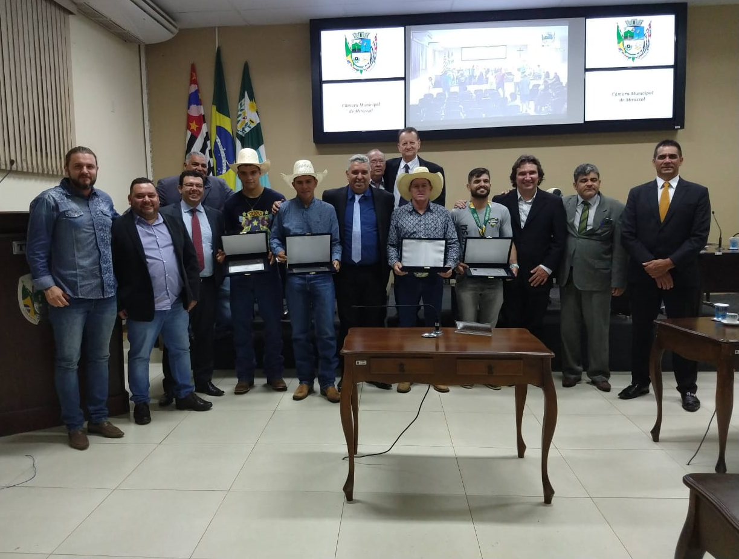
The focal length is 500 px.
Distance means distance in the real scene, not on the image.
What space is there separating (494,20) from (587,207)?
3.32m

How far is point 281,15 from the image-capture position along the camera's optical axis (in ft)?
20.2

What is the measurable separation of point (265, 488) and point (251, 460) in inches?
14.0

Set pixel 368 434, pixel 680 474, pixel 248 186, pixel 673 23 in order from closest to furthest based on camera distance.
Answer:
pixel 680 474 < pixel 368 434 < pixel 248 186 < pixel 673 23

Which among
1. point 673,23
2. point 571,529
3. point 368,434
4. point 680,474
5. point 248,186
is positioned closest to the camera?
point 571,529

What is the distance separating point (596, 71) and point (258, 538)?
620 centimetres

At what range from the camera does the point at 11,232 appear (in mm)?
3088

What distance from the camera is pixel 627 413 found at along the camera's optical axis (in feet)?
11.5

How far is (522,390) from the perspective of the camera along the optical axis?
276cm

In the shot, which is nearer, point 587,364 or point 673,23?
point 587,364

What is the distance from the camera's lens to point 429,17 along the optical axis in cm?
608

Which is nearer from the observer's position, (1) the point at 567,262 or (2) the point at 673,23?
(1) the point at 567,262

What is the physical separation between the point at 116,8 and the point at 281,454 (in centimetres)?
489

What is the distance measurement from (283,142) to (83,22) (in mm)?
2496

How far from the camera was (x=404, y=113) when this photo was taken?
6.23 metres

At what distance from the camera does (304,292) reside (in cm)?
378

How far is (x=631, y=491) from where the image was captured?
247 centimetres

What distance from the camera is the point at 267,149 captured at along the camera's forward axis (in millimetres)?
6695

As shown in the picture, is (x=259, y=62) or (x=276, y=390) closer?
(x=276, y=390)

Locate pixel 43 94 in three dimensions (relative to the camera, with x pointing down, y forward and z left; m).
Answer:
(-1.75, 4.75, 3.09)

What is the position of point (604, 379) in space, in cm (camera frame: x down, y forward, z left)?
(81, 404, -189)

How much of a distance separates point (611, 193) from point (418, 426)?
4744 mm

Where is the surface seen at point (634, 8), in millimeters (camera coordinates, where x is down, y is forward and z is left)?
(-3209, 5922, -3137)
